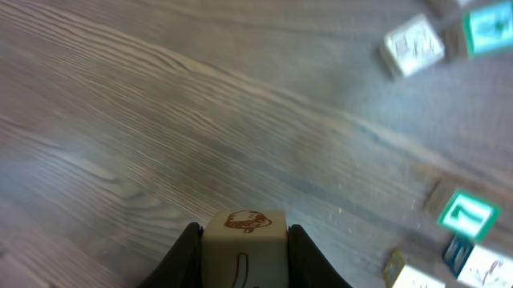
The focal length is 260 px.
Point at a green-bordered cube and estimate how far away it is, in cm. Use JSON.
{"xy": [469, 215], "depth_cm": 18.1}
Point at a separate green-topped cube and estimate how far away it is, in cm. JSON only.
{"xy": [479, 35], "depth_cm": 17.0}
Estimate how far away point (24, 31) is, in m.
0.332
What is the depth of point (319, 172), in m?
0.239
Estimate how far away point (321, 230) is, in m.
0.243
